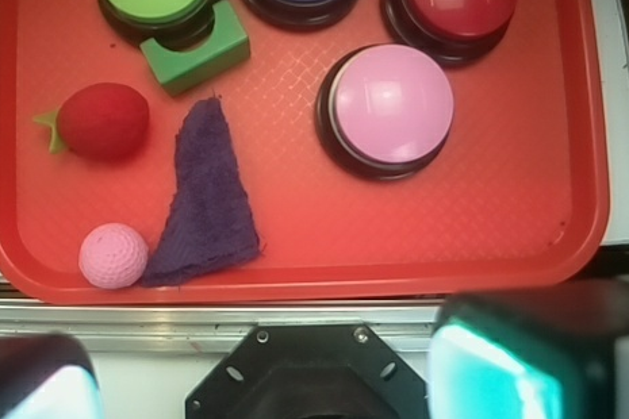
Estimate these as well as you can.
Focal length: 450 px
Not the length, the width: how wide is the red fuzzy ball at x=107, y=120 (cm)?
6 centimeters.
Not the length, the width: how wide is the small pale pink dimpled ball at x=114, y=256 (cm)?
4 centimeters.
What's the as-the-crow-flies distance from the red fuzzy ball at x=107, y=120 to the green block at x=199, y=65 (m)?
0.06 meters.
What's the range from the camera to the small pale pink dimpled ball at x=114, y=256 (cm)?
26 centimeters.
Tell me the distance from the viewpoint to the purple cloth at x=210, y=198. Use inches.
11 inches.
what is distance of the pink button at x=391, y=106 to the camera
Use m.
0.26 meters.
